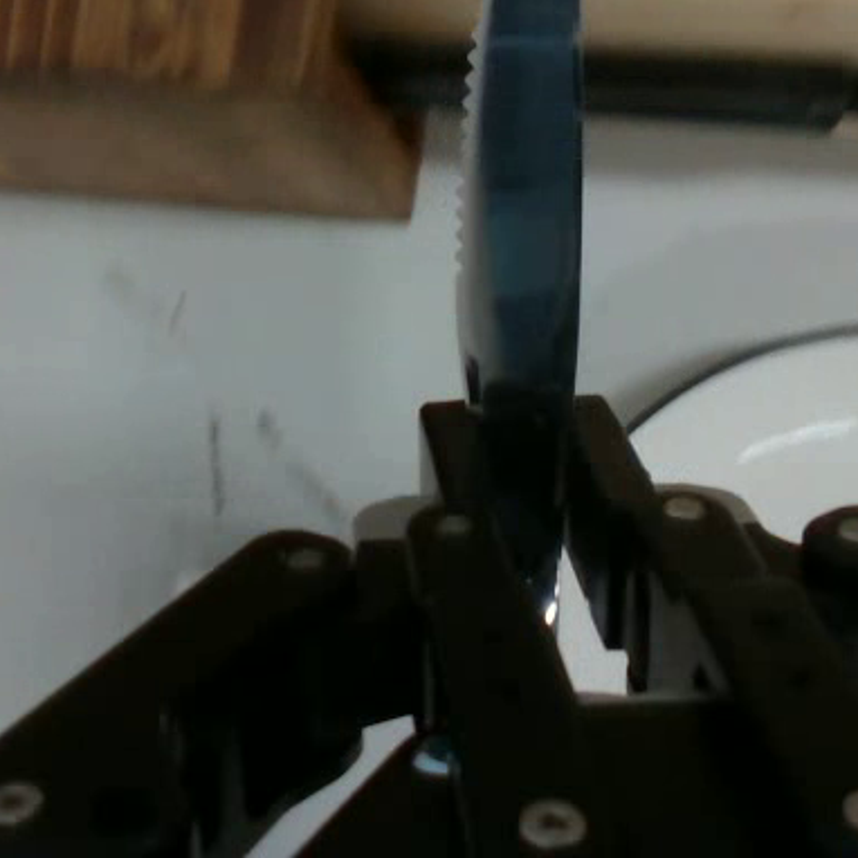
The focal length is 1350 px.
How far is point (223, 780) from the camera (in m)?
0.125
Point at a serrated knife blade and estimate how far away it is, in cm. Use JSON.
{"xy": [526, 165], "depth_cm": 16.4}
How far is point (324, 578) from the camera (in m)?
0.138
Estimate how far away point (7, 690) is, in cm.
40.6
